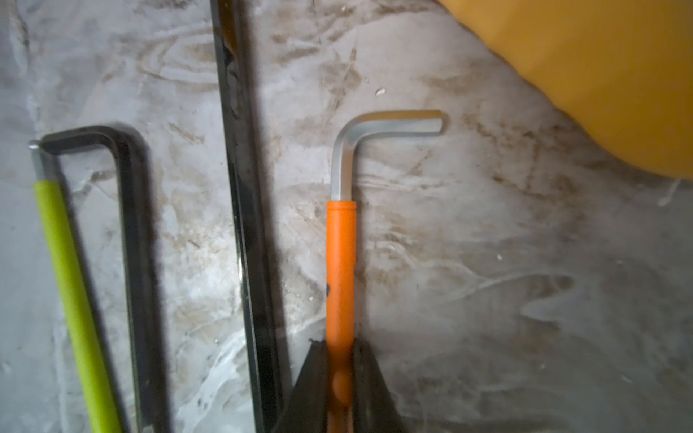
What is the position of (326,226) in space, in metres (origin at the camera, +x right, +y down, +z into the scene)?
(-0.006, 0.005, 0.100)

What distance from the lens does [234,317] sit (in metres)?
0.104

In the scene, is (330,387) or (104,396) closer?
(330,387)

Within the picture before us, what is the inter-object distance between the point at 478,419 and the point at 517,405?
15 millimetres

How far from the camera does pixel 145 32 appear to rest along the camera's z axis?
11.0 cm

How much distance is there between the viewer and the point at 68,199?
113mm

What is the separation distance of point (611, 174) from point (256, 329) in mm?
142

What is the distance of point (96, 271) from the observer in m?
0.111

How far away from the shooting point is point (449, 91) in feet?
0.313

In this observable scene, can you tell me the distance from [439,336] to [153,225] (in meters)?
0.129

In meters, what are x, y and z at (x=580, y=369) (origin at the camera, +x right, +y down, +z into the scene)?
(0.087, 0.053, 0.089)

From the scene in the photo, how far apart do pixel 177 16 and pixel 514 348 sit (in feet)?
0.625

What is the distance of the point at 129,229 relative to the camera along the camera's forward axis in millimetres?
102

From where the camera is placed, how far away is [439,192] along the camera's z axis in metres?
0.095

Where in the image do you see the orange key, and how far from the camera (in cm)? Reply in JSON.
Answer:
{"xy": [340, 262], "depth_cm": 8.9}

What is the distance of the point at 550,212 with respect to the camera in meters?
0.091
